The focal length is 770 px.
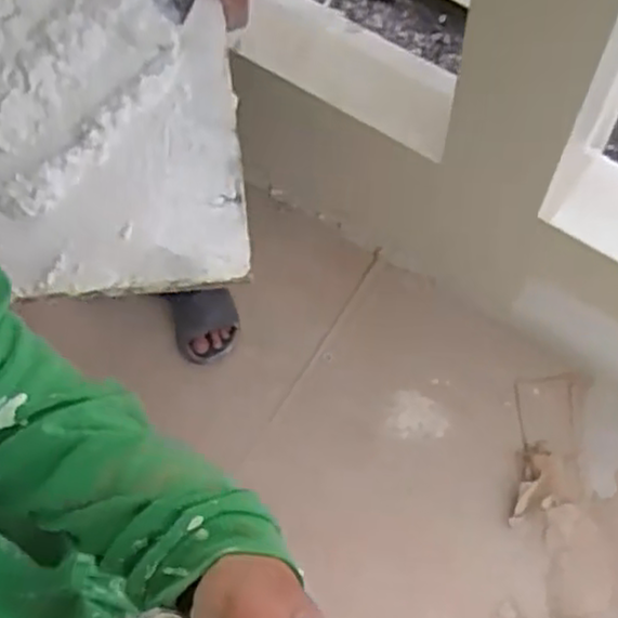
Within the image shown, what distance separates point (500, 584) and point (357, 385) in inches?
19.08

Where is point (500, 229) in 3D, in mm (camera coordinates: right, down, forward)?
(377, -148, 1503)

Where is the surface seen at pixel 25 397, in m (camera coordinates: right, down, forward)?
(-0.140, 0.047, 0.402)

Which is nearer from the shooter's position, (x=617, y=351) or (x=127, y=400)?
(x=127, y=400)

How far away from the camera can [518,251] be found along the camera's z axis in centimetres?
148.0

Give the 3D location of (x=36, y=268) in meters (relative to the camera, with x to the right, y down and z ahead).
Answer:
(-0.219, -0.028, 0.671)

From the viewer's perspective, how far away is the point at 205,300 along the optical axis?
1538mm

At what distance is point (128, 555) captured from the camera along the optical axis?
1.165 feet

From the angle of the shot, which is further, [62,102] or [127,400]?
[62,102]

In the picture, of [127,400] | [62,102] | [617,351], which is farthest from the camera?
[617,351]

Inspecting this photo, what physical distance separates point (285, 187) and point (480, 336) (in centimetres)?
52.6

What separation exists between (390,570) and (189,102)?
1.03 metres

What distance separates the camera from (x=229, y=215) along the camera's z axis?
69.9 cm

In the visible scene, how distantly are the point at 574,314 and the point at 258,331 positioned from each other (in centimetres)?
63.7

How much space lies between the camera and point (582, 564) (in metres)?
1.34

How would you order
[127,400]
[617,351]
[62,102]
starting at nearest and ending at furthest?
[127,400]
[62,102]
[617,351]

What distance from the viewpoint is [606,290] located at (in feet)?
4.64

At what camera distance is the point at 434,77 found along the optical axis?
4.784ft

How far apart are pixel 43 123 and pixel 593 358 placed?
1133mm

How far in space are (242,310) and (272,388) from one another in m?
0.17

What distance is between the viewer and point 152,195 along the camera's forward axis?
2.287 feet

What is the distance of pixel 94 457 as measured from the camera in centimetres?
37.7
